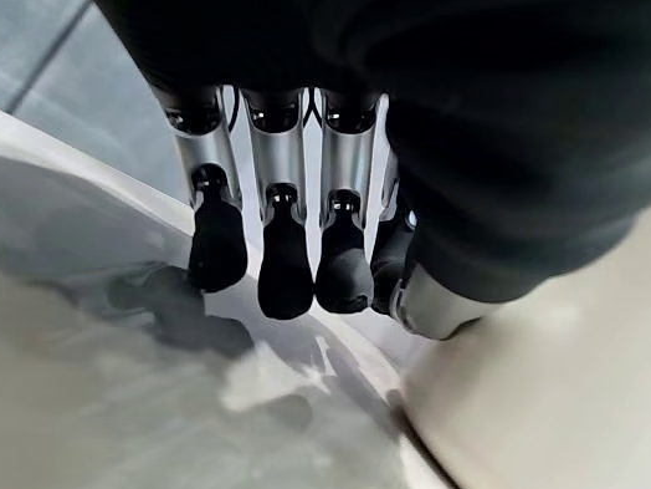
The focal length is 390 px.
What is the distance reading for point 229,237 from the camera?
130 millimetres

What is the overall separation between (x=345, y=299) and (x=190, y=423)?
0.059 m

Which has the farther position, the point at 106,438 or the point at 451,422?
the point at 451,422

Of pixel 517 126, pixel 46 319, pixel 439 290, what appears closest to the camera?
pixel 517 126

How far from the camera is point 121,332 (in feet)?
0.276

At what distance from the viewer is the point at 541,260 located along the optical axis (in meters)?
0.071

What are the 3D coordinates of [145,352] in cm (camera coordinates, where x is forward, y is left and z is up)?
(8.4, 3.9, -2.3)

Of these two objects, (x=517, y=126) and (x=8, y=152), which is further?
(x=8, y=152)

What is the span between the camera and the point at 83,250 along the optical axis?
4.04 inches

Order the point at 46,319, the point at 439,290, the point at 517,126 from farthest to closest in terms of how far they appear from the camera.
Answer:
the point at 439,290 > the point at 46,319 > the point at 517,126

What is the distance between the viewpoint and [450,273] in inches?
3.38

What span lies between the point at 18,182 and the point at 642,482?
0.698ft

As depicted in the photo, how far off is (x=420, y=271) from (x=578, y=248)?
3.5 centimetres

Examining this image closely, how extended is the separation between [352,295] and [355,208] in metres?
0.031

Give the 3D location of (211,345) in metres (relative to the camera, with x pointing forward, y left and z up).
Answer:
(0.103, 0.030, -0.027)

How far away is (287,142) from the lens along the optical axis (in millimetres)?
132

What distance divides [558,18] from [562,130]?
1.3 centimetres

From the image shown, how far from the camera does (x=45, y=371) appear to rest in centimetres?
6.4

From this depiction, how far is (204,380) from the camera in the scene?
0.292 feet

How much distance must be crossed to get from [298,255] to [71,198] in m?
0.076

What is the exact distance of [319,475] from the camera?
0.086m

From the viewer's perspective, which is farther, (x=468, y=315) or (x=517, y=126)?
(x=468, y=315)

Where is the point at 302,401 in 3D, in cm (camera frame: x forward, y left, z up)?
(10.8, 0.6, -4.4)
